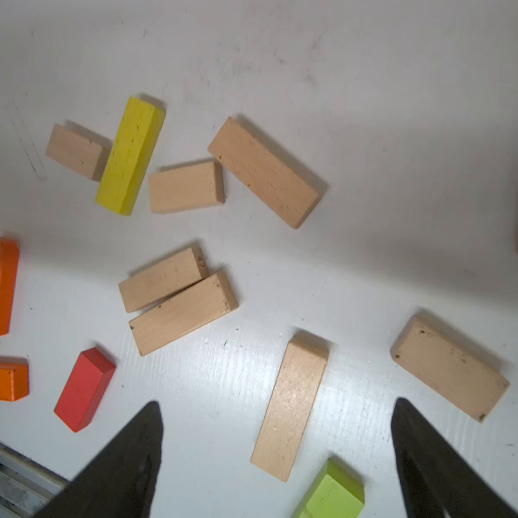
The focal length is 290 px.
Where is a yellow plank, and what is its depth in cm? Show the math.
Location: (143, 117)
Edge pixels: (111, 150), (148, 163)
Apparent size = √((148 − 111)² + (163 − 150)²) = 39 px
Real size ≈ 3.3 cm
Depth = focal length × real size ÷ apparent size = 290 × 3.3 ÷ 39 = 24.5 cm
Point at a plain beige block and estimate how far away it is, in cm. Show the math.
Location: (301, 367)
Edge pixels: (268, 472), (310, 344)
Apparent size = √((310 − 268)² + (472 − 344)²) = 135 px
Real size ≈ 9.7 cm
Depth = focal length × real size ÷ apparent size = 290 × 9.7 ÷ 135 = 20.8 cm
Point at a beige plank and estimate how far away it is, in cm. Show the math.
Location: (278, 186)
Edge pixels: (218, 132), (308, 213)
Apparent size = √((308 − 218)² + (213 − 132)²) = 121 px
Real size ≈ 9.1 cm
Depth = focal length × real size ÷ apparent size = 290 × 9.1 ÷ 121 = 21.8 cm
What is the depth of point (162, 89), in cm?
25.3
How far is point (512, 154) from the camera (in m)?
0.185
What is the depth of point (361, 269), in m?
0.207
